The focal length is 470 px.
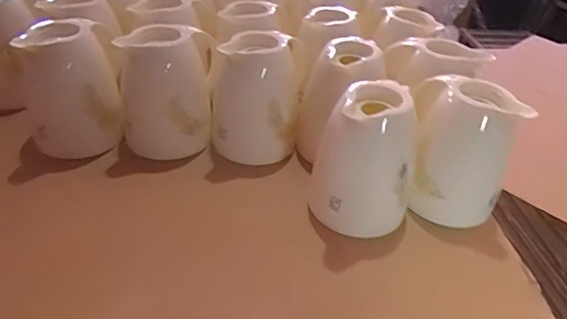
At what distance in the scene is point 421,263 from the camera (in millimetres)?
620

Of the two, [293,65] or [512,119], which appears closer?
[512,119]

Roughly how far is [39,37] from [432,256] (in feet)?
1.925

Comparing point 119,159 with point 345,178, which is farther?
point 119,159

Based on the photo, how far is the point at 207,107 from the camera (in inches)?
28.00

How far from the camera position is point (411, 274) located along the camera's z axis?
1.991ft

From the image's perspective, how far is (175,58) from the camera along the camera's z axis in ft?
2.176

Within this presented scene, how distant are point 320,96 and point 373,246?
0.236m

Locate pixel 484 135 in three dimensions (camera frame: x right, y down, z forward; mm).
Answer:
(269, -32, 621)

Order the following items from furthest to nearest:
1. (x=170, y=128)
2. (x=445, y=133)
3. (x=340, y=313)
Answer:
(x=170, y=128) > (x=445, y=133) > (x=340, y=313)

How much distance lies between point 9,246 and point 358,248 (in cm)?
52.0

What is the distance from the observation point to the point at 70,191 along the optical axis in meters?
0.673

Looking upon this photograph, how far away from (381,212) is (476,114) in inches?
7.07

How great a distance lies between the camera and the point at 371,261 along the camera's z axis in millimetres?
612

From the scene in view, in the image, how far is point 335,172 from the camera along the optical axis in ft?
2.000

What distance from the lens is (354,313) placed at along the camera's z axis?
0.569 m

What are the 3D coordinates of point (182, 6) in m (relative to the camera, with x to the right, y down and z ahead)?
(-0.161, -0.245, 0.742)

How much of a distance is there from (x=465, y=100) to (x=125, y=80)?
0.464m

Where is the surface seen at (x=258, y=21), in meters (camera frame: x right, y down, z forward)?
(-0.042, -0.232, 0.785)

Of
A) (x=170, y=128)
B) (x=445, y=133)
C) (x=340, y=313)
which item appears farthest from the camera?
(x=170, y=128)

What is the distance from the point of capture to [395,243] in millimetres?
637

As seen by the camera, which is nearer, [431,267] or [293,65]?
[431,267]

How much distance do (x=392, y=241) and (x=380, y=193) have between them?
0.074 m
